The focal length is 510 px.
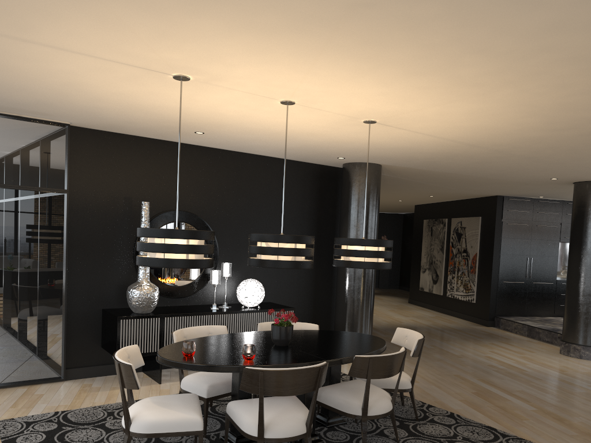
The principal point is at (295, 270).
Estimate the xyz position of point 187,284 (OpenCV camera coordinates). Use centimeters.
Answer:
(-133, 18, 625)

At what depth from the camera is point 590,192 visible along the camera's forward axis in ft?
25.4

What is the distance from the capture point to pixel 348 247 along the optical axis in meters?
4.53

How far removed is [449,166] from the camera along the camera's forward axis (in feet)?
23.1

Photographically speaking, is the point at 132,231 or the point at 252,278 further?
the point at 252,278

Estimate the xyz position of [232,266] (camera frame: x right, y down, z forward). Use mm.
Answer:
(-822, -46, 6625)

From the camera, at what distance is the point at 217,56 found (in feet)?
10.2

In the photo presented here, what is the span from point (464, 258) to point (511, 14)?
9.62m

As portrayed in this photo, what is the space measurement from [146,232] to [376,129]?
258cm

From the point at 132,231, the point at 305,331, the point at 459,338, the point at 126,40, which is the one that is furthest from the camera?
the point at 459,338

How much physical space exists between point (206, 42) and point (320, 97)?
1.23 m

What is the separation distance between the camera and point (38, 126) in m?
5.20

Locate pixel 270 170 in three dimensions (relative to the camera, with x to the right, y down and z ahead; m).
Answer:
(-0.34, -1.34, 6.85)

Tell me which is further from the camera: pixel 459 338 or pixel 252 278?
pixel 459 338

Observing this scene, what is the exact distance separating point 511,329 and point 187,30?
9.20 metres

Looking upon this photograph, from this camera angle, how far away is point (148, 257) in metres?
3.39

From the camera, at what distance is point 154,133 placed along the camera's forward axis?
5.62 metres

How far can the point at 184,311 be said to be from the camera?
5781 millimetres

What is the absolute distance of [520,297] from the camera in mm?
10737

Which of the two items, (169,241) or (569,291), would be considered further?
(569,291)

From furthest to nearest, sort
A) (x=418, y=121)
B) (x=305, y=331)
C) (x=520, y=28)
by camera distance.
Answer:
(x=305, y=331) → (x=418, y=121) → (x=520, y=28)

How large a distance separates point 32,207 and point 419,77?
159 inches

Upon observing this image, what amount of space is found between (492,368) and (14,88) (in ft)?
20.9
